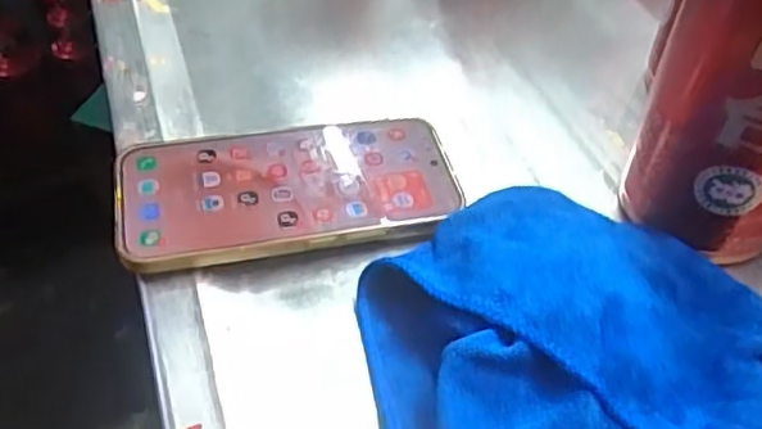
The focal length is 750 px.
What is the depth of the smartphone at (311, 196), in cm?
36.1
